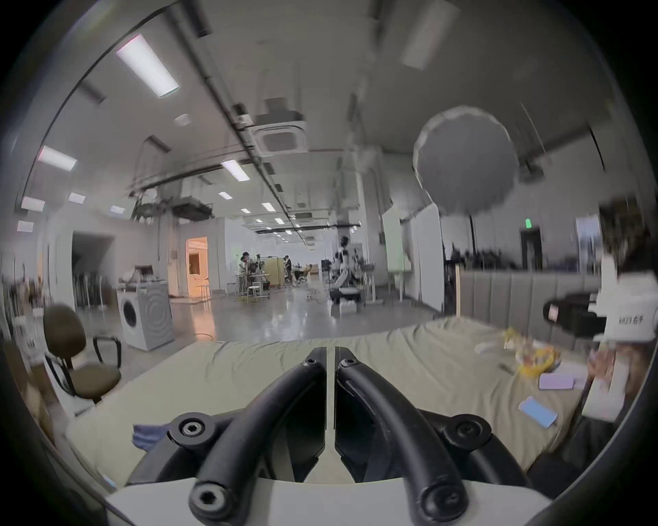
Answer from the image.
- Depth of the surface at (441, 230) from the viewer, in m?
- 2.77m
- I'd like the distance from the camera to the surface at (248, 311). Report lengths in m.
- 3.33m
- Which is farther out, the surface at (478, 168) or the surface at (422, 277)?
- the surface at (422, 277)
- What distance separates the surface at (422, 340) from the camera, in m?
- 1.12m
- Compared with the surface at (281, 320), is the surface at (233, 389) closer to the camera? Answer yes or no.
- yes
